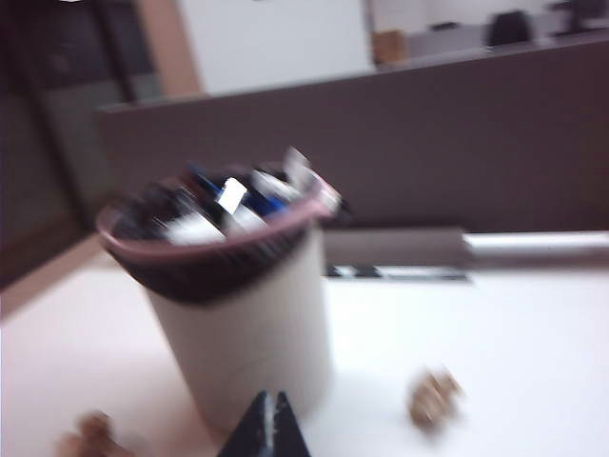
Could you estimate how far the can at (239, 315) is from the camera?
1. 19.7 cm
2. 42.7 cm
2
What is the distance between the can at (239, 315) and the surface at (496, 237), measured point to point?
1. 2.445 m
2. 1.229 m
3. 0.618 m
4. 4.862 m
3
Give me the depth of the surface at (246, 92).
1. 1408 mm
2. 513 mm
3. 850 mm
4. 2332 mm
3
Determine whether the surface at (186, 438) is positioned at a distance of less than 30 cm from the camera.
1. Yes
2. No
2
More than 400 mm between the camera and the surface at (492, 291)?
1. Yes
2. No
1
